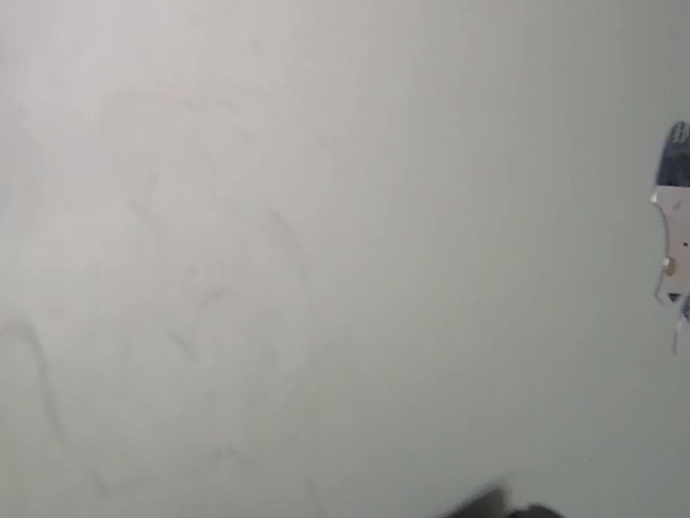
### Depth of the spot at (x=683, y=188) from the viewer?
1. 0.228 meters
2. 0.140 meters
2

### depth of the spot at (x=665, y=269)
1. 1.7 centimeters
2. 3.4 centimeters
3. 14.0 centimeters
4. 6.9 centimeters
3

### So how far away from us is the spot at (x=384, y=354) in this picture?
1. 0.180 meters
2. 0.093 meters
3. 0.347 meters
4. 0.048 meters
2

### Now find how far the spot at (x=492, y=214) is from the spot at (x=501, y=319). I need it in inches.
0.6 inches.

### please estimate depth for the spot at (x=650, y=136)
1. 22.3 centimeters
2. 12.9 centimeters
2

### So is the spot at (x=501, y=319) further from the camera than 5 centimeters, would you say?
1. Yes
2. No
1

